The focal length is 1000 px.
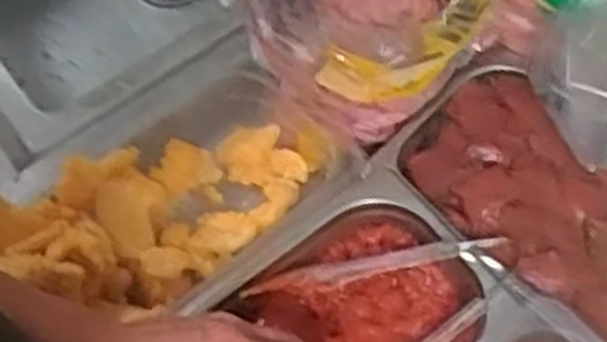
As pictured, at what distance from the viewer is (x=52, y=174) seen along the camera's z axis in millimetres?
805

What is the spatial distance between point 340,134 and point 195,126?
133 millimetres

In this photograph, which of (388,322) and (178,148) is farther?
(178,148)

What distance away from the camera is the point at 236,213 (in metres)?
0.824

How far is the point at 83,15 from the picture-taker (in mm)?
1259

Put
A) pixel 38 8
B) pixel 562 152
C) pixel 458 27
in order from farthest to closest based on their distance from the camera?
pixel 38 8 → pixel 562 152 → pixel 458 27

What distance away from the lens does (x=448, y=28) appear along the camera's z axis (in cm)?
71.9

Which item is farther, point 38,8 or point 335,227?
point 38,8

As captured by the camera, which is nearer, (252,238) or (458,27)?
(458,27)

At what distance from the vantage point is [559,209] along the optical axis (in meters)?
0.771

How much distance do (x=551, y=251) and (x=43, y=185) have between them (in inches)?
15.83

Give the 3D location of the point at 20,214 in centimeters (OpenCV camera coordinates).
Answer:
(-21.6, 3.3, 78.0)

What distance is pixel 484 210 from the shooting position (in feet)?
2.541

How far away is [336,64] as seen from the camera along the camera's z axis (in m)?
0.715

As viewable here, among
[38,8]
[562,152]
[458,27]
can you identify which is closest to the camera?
[458,27]

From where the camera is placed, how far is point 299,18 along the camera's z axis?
711 millimetres

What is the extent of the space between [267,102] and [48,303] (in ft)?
1.057

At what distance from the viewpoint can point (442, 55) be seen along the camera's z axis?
0.708 m

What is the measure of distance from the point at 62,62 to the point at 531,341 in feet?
2.408

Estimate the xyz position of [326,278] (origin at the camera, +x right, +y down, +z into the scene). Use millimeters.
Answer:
(17, 82, 758)

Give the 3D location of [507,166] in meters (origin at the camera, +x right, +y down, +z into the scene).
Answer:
(0.166, -0.004, 0.803)

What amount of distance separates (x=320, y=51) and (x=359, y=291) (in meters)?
0.193

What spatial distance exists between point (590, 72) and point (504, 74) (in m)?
0.113
